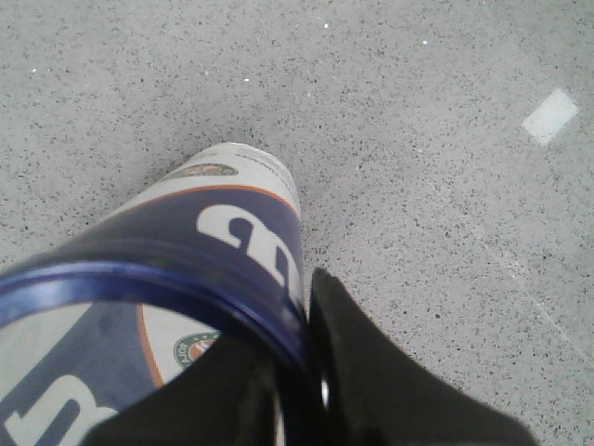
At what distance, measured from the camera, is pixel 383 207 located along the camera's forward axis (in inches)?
12.40

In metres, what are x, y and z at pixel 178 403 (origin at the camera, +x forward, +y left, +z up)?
(0.064, 0.017, -0.028)

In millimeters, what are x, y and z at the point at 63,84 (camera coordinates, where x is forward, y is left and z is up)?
(293, 150, 75)

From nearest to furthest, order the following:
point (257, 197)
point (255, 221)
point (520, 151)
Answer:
point (255, 221)
point (257, 197)
point (520, 151)

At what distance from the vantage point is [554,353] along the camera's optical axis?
0.317 meters

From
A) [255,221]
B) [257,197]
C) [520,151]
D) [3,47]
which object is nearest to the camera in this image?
[255,221]

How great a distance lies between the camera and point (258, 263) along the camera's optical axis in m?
0.103

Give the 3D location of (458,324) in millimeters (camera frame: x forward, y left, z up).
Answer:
(308, -108, -82)

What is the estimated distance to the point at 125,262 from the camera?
84mm

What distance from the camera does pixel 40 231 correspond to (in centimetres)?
27.4

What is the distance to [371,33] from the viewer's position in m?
0.340

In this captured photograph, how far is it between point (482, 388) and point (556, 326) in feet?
0.235

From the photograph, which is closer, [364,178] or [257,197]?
[257,197]

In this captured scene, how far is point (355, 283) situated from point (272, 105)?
5.27 inches

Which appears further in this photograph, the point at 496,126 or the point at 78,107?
the point at 496,126

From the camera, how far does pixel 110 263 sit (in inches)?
3.29

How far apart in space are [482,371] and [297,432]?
0.840 feet

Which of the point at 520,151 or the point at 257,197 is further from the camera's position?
the point at 520,151

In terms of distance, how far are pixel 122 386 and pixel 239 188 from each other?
0.233ft

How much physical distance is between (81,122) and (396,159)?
21.1 cm

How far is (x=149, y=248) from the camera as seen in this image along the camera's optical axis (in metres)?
0.089

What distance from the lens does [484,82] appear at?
1.146 ft

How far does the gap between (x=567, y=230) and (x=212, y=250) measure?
32.4 centimetres
